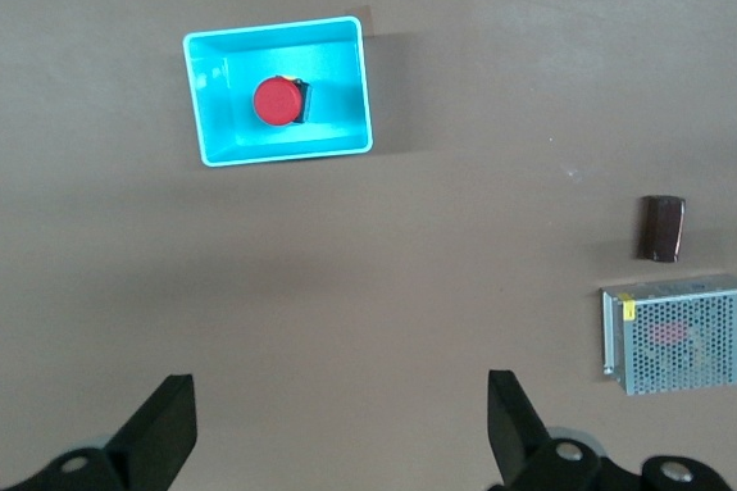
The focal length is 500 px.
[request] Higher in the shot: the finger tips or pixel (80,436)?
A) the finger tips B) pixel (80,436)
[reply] A) the finger tips
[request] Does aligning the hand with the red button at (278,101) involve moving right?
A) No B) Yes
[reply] A) No
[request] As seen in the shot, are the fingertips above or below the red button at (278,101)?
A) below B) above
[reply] A) below
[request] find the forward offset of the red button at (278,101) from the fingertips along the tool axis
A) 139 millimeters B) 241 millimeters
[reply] B) 241 millimeters
